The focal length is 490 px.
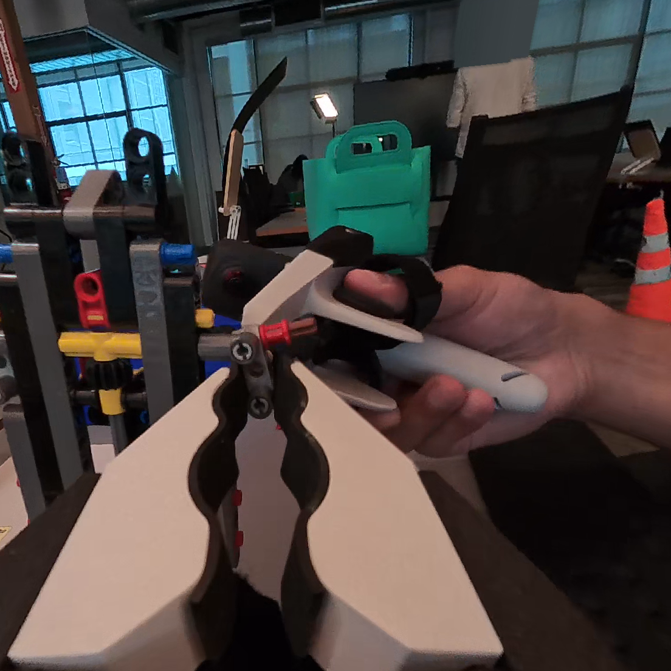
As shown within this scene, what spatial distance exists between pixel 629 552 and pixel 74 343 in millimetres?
303

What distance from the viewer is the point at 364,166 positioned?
1355 millimetres

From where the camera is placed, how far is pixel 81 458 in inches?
5.59

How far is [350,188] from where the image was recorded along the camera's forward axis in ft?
4.448

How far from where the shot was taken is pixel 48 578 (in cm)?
6.3

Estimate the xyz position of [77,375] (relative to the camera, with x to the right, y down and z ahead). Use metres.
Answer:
(-0.078, 0.012, 0.137)

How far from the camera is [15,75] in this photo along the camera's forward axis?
3907 mm

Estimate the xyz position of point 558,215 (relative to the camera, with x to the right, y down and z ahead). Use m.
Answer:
(0.477, -0.246, 1.254)

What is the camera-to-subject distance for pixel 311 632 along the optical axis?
0.065m

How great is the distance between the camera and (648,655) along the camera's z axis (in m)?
0.216

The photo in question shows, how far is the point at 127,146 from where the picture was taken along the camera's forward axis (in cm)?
12.6

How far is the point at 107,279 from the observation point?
129 mm

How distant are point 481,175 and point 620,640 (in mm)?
1381

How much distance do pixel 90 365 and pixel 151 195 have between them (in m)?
0.049

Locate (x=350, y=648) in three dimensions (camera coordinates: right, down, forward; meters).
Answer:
(0.002, 0.044, 0.062)
